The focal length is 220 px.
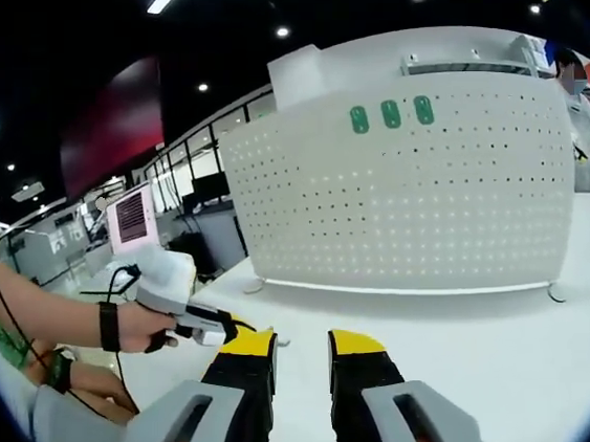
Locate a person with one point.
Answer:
(581,107)

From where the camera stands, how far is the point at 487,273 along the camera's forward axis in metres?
0.27

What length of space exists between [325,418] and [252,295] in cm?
34.8

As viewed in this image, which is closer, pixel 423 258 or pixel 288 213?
pixel 423 258

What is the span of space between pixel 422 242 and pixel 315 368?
0.847 ft

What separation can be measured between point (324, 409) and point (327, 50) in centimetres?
327.9

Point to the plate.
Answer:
(403, 210)

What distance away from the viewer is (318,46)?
7.653 feet

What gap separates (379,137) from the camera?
305mm

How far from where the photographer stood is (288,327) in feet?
1.19

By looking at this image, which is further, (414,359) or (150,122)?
(150,122)

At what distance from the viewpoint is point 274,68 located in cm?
250.8

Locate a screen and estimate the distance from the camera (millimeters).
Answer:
[132,221], 663 millimeters

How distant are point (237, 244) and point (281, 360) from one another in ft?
7.05

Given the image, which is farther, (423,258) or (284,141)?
(284,141)

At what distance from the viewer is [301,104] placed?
34.7 centimetres

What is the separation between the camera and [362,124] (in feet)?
1.02

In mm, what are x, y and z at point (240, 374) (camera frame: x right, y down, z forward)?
(-19, 52, 61)

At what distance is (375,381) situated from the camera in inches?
2.30

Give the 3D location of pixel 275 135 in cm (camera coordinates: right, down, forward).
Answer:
(-3.8, -16.1, 39.5)
